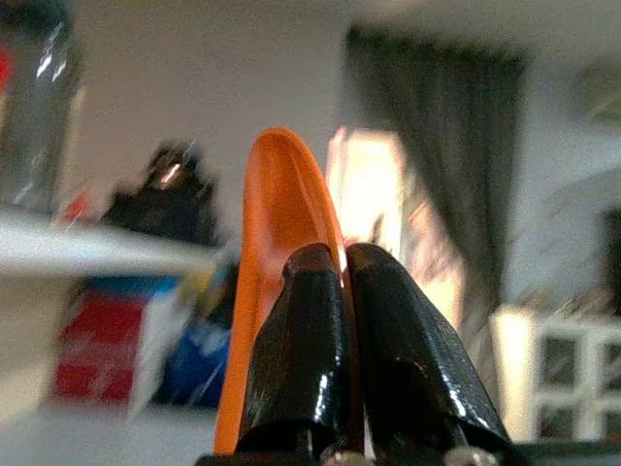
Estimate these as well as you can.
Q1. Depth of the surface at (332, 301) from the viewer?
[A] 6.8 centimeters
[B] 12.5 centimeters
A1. [A] 6.8 centimeters

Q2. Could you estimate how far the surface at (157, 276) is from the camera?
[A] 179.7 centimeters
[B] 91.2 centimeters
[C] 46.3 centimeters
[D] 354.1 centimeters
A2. [B] 91.2 centimeters

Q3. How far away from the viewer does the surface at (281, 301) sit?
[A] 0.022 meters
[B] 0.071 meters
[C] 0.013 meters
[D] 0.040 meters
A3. [B] 0.071 meters

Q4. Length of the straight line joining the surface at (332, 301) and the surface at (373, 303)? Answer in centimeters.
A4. 0.7 centimeters.

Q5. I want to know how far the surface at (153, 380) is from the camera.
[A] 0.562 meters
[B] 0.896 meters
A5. [B] 0.896 meters

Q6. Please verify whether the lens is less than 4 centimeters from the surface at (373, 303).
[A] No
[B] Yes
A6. [A] No

